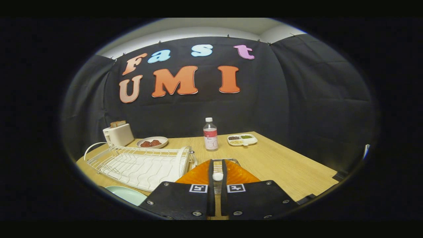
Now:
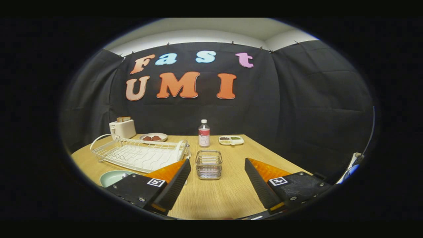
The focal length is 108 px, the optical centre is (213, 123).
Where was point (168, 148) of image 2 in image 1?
[168, 156]
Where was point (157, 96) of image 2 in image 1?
[153, 95]
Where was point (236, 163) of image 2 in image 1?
[255, 167]
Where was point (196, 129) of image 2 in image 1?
[200, 129]
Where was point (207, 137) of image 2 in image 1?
[214, 139]
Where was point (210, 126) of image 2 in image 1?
[216, 125]
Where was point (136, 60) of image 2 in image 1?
[128, 61]
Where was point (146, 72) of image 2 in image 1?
[139, 72]
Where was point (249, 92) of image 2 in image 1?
[255, 85]
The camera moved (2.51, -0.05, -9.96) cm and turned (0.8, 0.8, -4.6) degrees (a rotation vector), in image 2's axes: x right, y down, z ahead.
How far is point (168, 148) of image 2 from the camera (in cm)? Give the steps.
Match in image 1: (168, 156)
Lens distortion: too large to triangulate
Depth: about 50.7 cm
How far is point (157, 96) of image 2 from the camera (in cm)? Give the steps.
Match in image 1: (153, 95)
Lens distortion: too large to triangulate
Depth: about 78.3 cm
